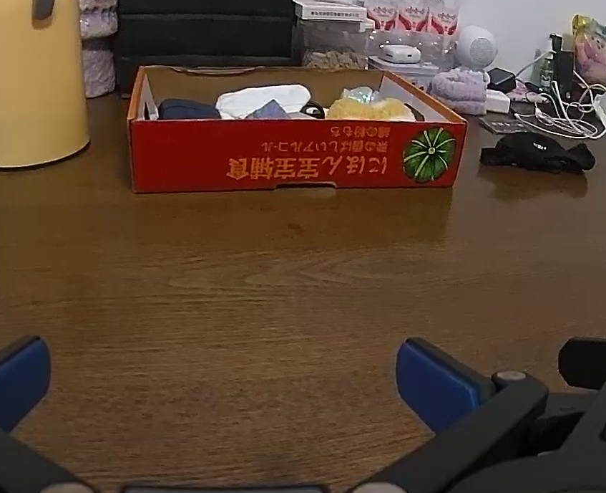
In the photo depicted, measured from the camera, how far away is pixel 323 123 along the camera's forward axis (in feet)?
1.542

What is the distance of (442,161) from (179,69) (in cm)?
34.0

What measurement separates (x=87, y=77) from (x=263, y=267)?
0.507m

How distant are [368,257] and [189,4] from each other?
0.495 meters

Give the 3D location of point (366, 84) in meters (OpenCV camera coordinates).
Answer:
(0.090, -0.216, 0.693)

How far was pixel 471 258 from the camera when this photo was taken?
0.424m

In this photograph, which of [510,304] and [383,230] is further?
[383,230]

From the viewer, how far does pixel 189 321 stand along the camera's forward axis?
327mm

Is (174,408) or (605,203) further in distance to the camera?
(605,203)

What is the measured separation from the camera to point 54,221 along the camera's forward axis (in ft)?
1.349

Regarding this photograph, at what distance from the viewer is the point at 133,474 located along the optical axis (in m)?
0.226

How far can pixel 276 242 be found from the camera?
0.417m

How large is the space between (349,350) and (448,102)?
581mm

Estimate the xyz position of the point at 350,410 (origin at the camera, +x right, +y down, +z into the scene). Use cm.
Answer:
(2.7, 8.8, 27.7)

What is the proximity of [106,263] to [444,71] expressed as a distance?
72.4 cm

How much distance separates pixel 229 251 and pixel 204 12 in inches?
18.13

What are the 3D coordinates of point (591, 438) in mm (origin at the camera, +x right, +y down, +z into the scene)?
(48, 31, 74)

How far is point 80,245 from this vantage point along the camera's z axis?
1.270 ft

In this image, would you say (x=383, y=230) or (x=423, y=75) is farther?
(x=423, y=75)

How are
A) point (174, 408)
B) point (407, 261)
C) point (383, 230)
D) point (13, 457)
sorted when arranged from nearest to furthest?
point (13, 457) → point (174, 408) → point (407, 261) → point (383, 230)

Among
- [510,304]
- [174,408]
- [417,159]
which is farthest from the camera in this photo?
[417,159]

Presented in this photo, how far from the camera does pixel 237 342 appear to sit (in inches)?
12.40

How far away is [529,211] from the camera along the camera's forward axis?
1.674 ft
